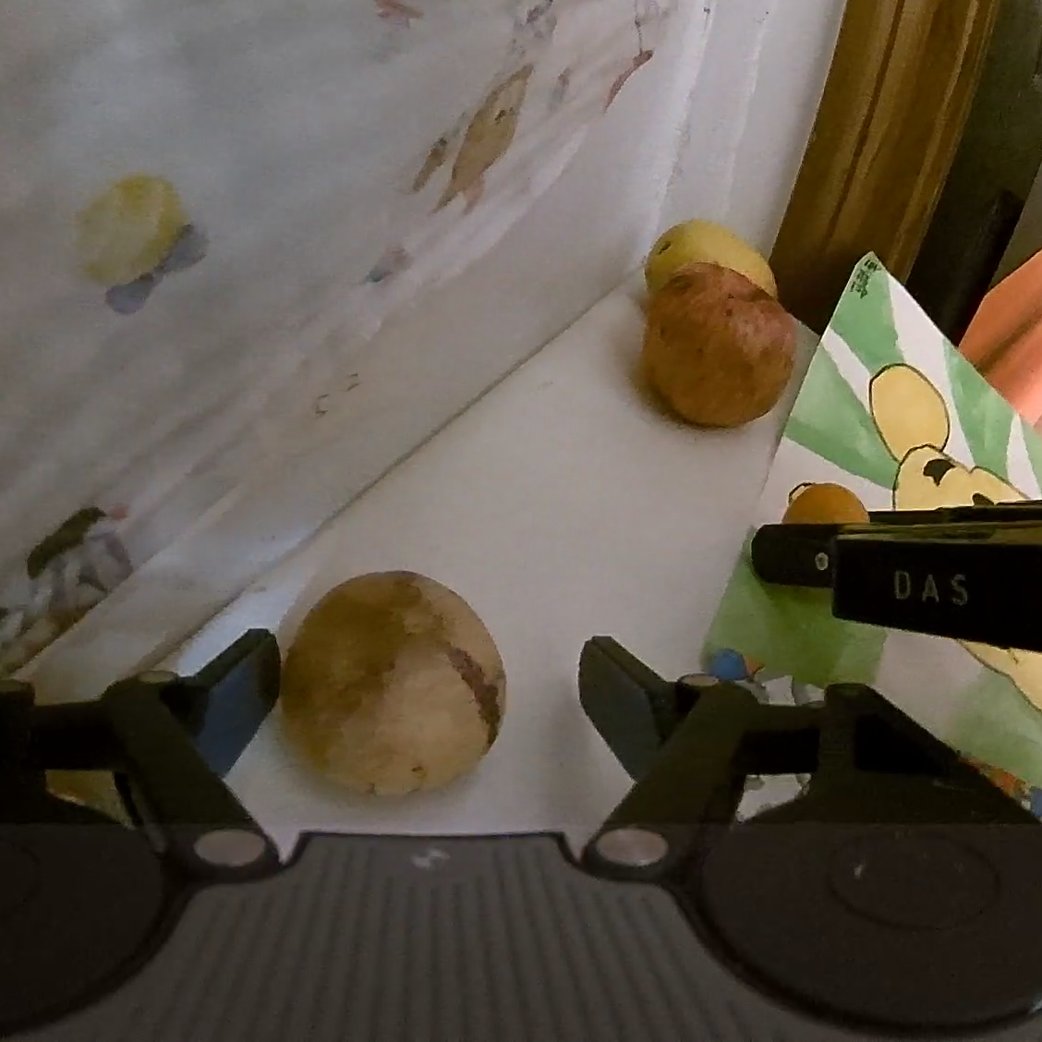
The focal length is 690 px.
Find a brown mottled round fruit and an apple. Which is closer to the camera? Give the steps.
Brown mottled round fruit: at (393, 683), depth: about 12.4 cm
Apple: at (717, 345), depth: about 23.2 cm
Depths: 12.4 < 23.2
Closer to the camera: brown mottled round fruit
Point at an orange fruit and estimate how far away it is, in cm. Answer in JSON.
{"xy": [828, 502], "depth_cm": 21.3}
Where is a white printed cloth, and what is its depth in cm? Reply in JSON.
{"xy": [102, 212], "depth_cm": 7.1}
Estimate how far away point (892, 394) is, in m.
0.277
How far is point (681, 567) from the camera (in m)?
0.205
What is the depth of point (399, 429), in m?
0.209
